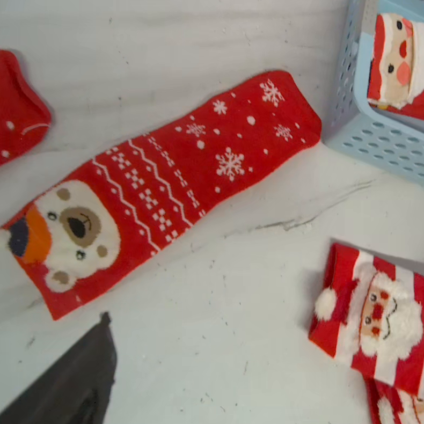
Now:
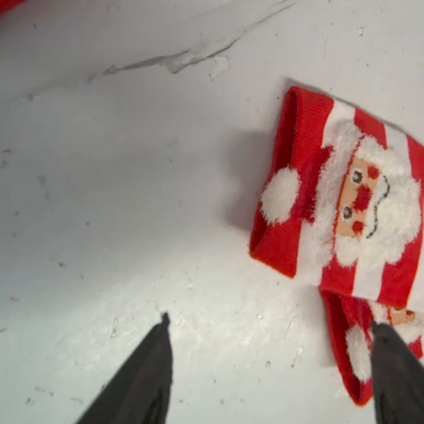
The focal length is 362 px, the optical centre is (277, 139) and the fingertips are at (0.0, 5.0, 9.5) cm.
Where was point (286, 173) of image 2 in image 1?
[328, 291]
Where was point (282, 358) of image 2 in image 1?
[339, 423]
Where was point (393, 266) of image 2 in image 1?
[404, 361]
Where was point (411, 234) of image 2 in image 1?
[416, 340]
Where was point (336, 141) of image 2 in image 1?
[361, 275]
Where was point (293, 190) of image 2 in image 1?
[332, 302]
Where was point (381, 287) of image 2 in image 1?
[396, 376]
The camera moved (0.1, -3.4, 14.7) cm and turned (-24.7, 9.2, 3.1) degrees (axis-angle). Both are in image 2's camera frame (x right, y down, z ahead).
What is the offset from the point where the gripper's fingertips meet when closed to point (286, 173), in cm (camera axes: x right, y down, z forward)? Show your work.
Match in image 1: (328, 291)
Lens distortion: small, but non-square pixels can throw off triangulation
Depth by eye ≈ 15.0 cm
Right of the camera = (x − centre x) × depth ÷ focal length = (286 − 277) × 15.0 ÷ 362 = 0.4 cm
Down from the camera = (y − centre y) × depth ÷ focal length = (173 − 139) × 15.0 ÷ 362 = 1.4 cm
Offset = (right, down, depth) − fingertips = (0.4, 1.4, 15.0) − (0.0, 5.0, 9.5) = (0.4, -3.6, 5.5) cm
Is that point where the fingertips would close? no
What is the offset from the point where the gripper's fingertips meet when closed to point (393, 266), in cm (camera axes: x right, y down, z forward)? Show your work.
Match in image 1: (404, 361)
Lens distortion: small, but non-square pixels can throw off triangulation
Depth by eye ≈ 16.9 cm
Right of the camera ≈ 5.5 cm
Down from the camera ≈ 5.6 cm
Offset = (right, down, depth) − fingertips = (5.5, 5.6, 16.9) − (0.0, 5.0, 9.5) = (5.5, 0.6, 7.4) cm
Is that point where the fingertips would close? no
